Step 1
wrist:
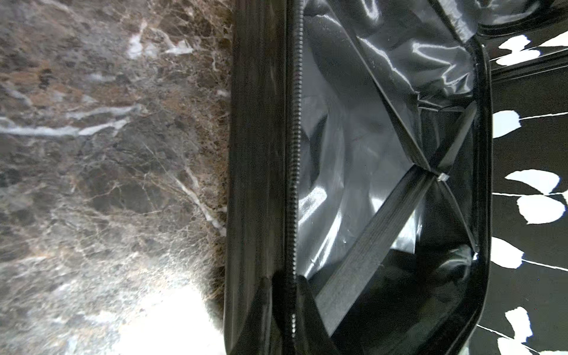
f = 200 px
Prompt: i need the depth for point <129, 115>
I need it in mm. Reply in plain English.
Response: The depth of point <129, 115> is 133 millimeters.

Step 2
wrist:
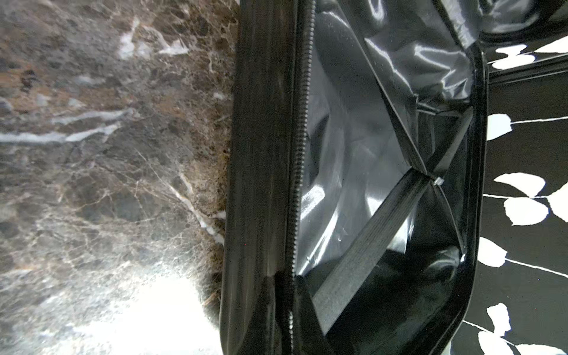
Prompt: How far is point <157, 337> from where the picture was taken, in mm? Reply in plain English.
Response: The distance between the camera and point <157, 337> comes out to 143 millimeters.

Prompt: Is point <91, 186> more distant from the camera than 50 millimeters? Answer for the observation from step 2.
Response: Yes.

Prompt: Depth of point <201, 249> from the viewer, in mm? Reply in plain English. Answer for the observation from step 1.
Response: From the lens, point <201, 249> is about 160 millimeters away.

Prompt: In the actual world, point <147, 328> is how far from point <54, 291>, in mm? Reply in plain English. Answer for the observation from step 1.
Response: The Euclidean distance from point <147, 328> to point <54, 291> measures 59 millimeters.

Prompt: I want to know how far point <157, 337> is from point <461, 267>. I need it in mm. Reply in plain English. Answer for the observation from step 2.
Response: From point <157, 337> to point <461, 267> it is 392 millimeters.

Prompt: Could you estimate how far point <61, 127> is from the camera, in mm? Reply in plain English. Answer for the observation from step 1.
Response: The estimated depth of point <61, 127> from the camera is 115 millimeters.

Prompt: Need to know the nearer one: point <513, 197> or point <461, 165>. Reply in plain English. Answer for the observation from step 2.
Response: From the camera's viewpoint, the closer of point <513, 197> and point <461, 165> is point <461, 165>.

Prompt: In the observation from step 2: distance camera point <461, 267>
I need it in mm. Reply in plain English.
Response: The camera is separated from point <461, 267> by 298 millimeters.

